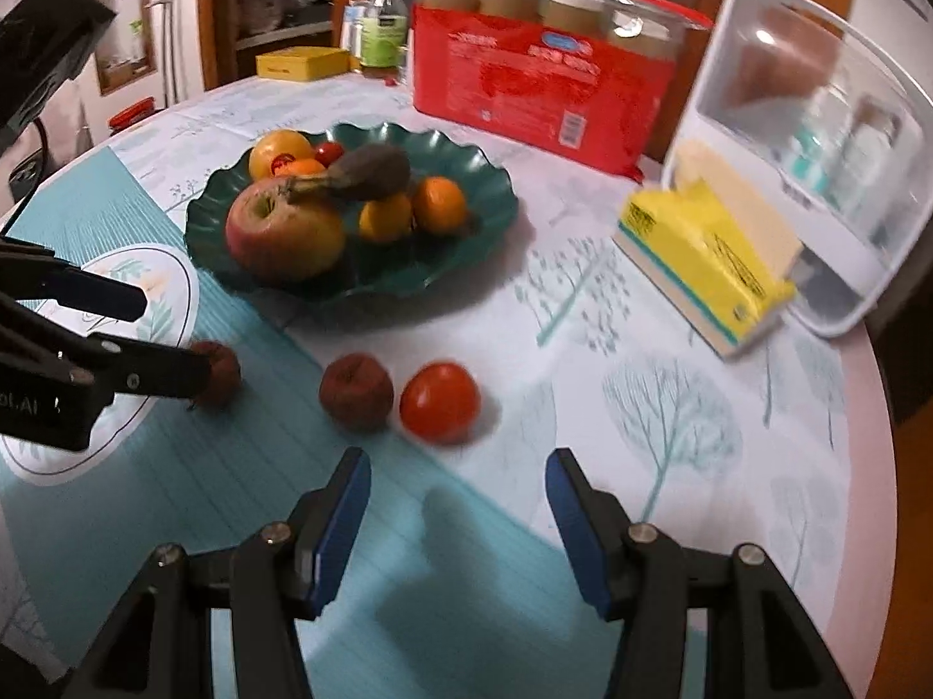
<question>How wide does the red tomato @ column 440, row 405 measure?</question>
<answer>1.2 inches</answer>
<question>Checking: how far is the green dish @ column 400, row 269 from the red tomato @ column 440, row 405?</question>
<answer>4.1 inches</answer>
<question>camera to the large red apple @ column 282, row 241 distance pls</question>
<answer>6.8 inches</answer>
